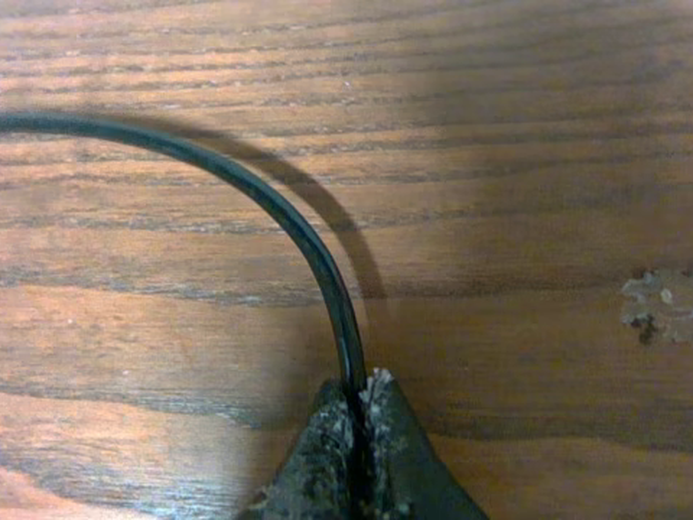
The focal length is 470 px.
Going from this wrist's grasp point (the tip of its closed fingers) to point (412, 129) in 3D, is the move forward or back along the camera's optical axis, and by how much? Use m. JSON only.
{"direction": "forward", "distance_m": 0.019}

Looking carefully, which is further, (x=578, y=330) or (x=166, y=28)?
(x=166, y=28)

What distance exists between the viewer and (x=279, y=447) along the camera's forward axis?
0.099 m

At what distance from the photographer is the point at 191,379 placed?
0.103 metres

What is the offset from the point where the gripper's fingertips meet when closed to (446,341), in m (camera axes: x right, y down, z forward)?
(0.021, -0.017, 0.007)

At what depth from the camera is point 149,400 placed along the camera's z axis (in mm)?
103

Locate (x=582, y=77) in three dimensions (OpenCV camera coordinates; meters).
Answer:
(0.059, -0.045, 0.115)

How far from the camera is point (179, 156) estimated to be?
11.7 centimetres

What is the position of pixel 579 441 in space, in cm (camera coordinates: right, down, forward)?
(4.8, 3.7, 9.5)

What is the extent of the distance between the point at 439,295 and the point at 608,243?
40mm

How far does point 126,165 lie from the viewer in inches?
4.60

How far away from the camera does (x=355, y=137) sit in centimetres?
11.5

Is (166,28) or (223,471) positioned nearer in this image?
(223,471)

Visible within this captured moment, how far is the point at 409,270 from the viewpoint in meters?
0.106

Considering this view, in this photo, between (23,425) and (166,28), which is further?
(166,28)

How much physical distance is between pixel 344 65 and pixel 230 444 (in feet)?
0.309

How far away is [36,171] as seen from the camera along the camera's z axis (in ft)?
0.388

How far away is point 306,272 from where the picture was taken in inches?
4.22

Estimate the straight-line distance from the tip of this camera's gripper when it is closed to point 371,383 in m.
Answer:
0.010

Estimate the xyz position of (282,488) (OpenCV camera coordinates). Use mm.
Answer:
(-8, 30, 61)

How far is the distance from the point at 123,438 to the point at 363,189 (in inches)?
3.02

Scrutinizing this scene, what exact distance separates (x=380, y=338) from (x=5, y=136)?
11.0 cm

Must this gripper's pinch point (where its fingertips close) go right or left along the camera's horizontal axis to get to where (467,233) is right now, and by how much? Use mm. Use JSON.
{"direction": "right", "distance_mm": 27}

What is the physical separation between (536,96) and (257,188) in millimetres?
72
